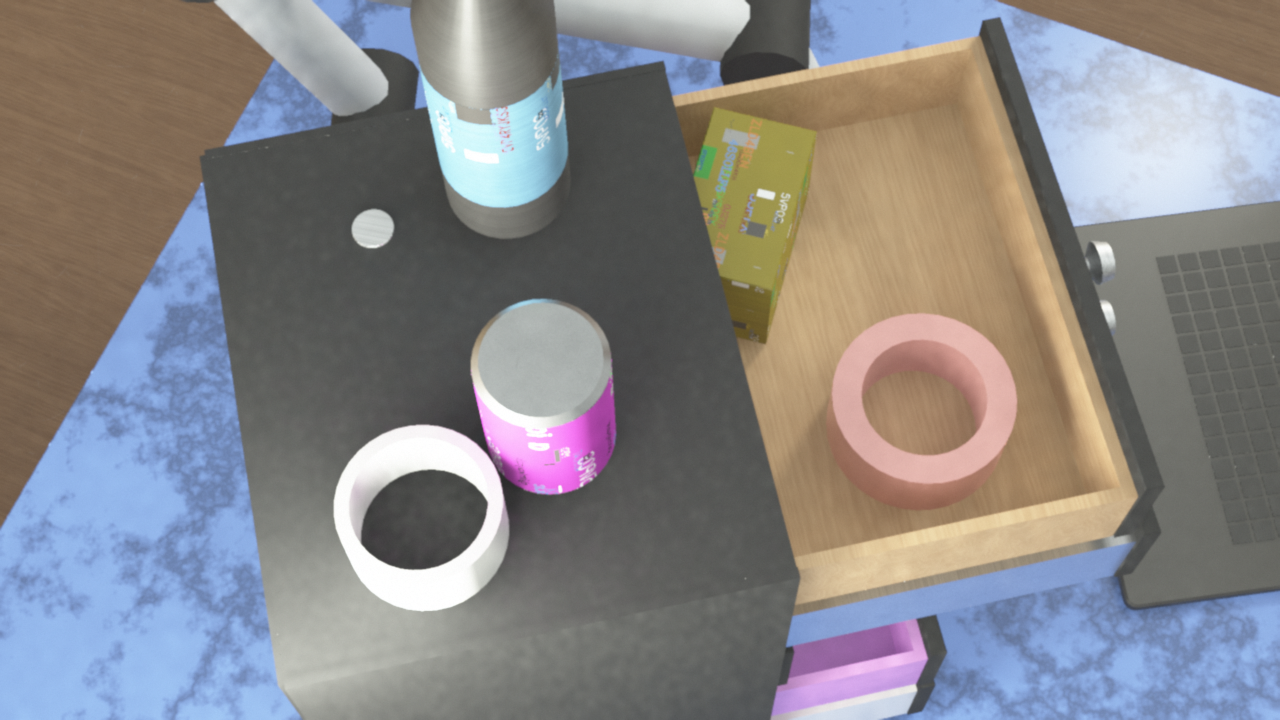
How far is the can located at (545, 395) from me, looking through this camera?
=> 1017 millimetres
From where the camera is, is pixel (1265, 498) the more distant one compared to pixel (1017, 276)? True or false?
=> true
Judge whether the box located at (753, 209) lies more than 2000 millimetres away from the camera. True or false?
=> false
